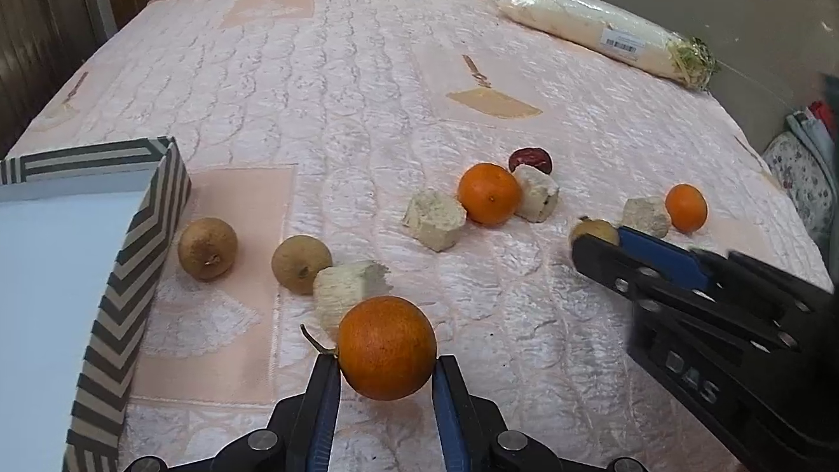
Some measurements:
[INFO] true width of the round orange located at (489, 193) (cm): 3.2
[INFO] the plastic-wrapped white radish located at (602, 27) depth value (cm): 34.1
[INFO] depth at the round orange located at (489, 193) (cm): 18.6
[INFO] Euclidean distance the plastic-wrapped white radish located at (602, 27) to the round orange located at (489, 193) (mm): 362
